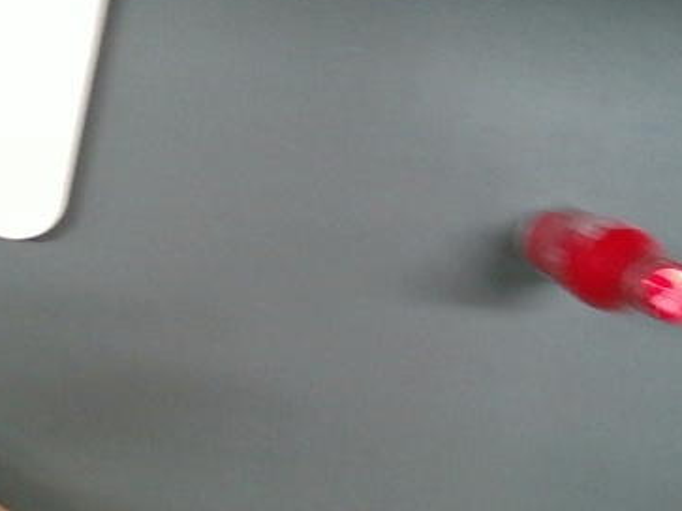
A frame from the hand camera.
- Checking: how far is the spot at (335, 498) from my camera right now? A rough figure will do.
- Close to 22 inches.
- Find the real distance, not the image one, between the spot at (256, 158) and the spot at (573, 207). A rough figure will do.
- Estimated: 9 inches.
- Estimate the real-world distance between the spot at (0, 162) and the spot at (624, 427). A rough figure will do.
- It comes to 20 inches.
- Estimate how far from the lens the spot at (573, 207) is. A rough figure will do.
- About 21 inches.
